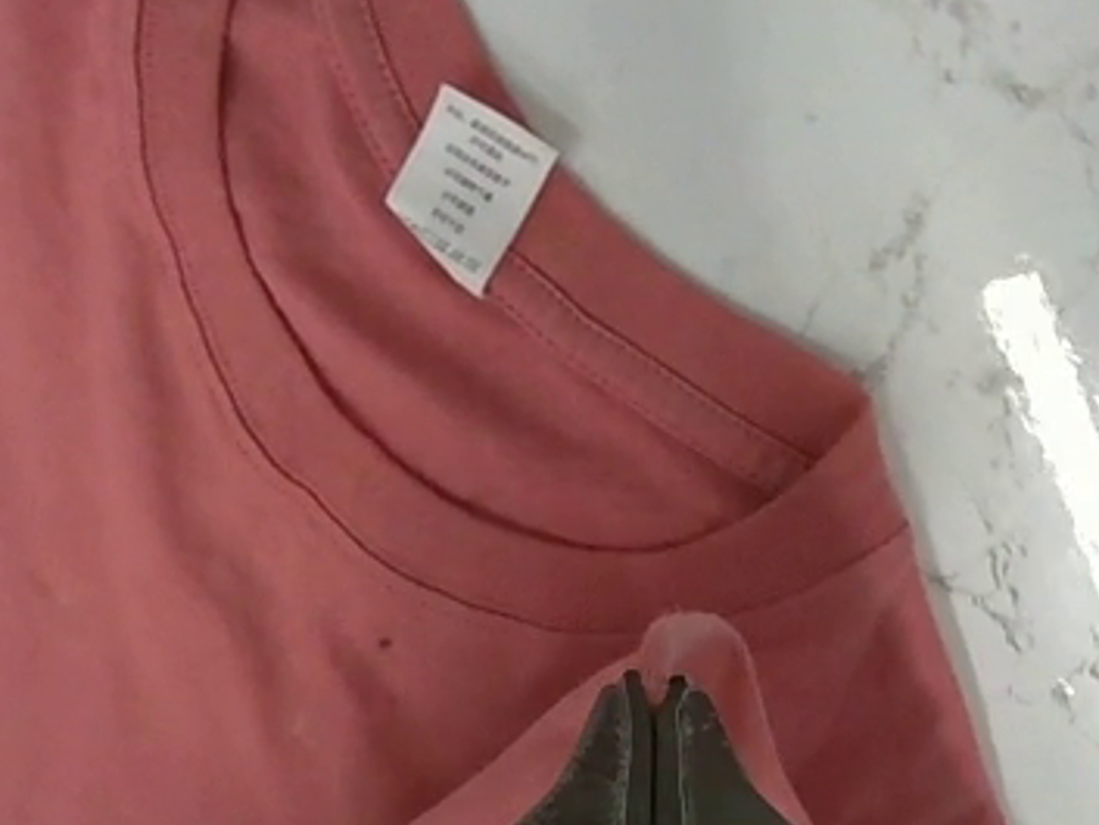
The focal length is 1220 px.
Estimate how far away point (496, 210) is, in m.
0.242
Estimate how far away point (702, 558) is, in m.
0.253
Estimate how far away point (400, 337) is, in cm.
25.4
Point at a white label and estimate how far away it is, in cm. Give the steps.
Position in the image: (468, 185)
Endpoints: (430, 248), (502, 117)
Apparent size = sqrt((502 - 430)**2 + (248 - 117)**2) = 149 px
Real size ~ 2.9 cm
Depth = focal length * real size / apparent size = 1220 * 2.9 / 149 = 23.7 cm
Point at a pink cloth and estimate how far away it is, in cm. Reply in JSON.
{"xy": [150, 543], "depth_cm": 27.9}
